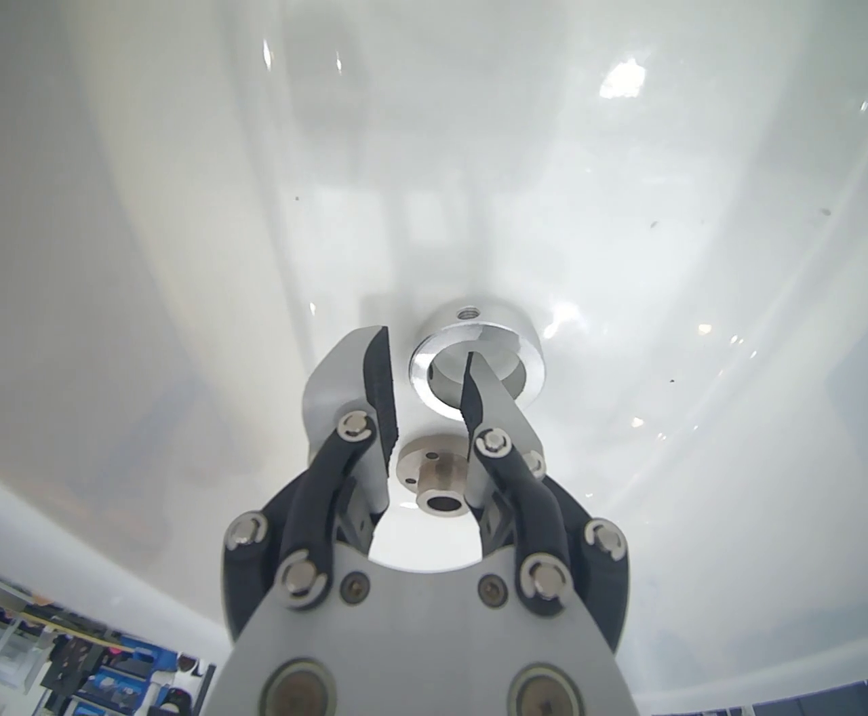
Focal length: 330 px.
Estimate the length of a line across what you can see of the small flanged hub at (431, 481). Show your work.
Physical span ≈ 4.4 cm
Opposite edges: (431, 435), (432, 515)
Span in pixels = √((432 − 431)² + (515 − 435)²) = 80 px
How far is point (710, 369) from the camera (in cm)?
12.6
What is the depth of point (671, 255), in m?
0.101
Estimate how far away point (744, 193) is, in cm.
8.7
